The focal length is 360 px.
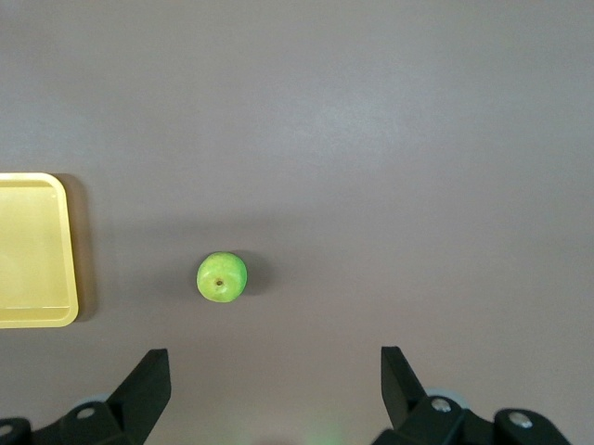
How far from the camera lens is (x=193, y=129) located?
0.592 metres

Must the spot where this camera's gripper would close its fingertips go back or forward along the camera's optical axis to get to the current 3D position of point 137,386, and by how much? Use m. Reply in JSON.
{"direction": "back", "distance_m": 0.043}

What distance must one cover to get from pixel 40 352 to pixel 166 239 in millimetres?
323

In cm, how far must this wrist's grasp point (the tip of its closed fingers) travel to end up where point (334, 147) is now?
48.1

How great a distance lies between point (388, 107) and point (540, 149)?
0.273 m

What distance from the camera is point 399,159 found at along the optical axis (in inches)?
23.86

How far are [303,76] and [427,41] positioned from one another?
0.679 ft

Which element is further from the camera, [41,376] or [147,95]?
[41,376]

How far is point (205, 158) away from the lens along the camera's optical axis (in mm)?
600

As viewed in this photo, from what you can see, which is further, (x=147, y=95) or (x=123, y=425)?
(x=147, y=95)

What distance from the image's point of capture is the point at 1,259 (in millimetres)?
620

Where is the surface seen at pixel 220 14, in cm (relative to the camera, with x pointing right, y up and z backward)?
(-12.5, 33.2, -56.4)

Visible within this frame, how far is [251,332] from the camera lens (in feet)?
2.140

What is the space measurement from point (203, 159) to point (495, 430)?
57.1 cm

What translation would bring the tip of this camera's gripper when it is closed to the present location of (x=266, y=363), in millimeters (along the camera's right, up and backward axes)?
(-49, -200, -499)

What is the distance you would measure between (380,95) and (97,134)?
1.544ft

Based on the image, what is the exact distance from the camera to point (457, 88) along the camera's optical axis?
588mm

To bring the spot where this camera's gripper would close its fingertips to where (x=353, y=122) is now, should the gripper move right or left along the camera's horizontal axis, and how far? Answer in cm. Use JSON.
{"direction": "right", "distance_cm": 10.0}

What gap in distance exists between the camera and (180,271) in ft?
2.072

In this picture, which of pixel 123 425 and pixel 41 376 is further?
pixel 41 376

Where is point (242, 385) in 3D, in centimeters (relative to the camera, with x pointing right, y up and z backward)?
(-10.6, -30.2, -67.0)

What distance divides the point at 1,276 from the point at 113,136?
32.3 cm

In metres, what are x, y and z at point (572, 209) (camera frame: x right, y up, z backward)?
(0.480, 0.025, -0.625)

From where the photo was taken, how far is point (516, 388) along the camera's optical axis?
0.680 metres

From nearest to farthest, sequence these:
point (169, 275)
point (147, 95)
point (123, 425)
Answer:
point (123, 425)
point (147, 95)
point (169, 275)

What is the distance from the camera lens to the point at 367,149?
1.977ft

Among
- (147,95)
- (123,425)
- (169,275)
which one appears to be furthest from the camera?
(169,275)
